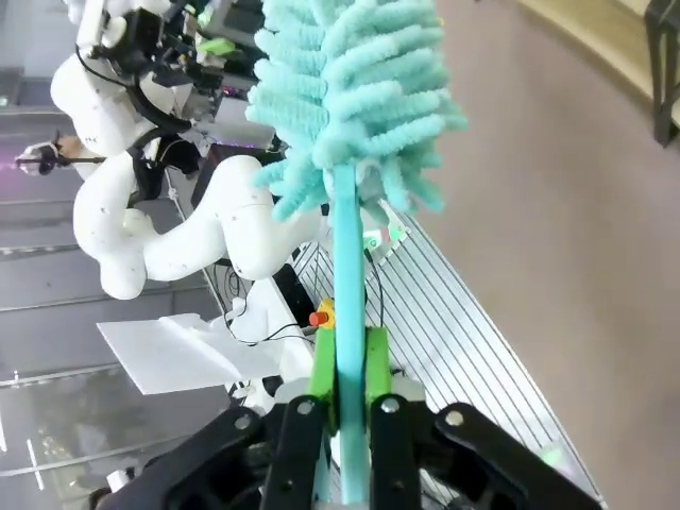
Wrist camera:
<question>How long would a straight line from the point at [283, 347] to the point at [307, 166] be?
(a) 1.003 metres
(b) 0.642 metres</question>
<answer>a</answer>
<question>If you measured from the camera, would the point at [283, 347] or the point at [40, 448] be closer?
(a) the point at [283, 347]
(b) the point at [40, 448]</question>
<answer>a</answer>
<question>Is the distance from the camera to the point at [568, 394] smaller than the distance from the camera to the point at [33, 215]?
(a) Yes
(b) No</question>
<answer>a</answer>
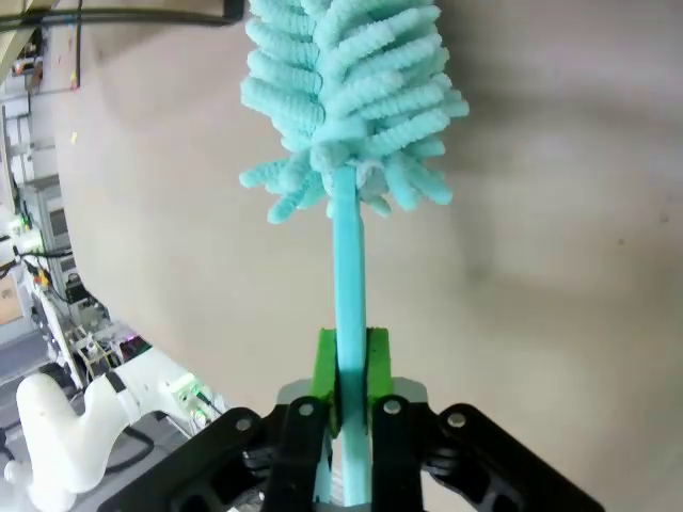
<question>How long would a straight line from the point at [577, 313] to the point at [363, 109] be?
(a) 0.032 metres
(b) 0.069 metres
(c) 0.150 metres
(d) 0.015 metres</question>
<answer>c</answer>
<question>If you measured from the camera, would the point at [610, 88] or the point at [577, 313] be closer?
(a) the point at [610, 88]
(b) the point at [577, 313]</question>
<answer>a</answer>
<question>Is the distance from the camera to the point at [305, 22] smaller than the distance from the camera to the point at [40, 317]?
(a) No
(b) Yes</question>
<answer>b</answer>
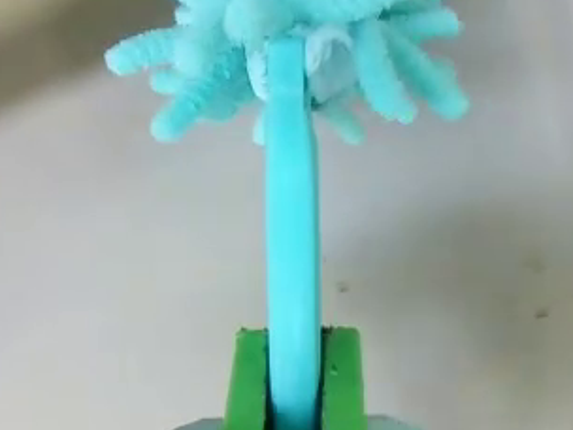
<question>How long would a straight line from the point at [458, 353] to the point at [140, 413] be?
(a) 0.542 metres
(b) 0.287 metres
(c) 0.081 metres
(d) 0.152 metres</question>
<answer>d</answer>
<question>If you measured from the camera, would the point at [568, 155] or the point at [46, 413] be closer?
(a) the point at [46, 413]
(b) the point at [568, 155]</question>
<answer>b</answer>
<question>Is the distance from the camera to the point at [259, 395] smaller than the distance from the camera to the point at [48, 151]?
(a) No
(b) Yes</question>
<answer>b</answer>
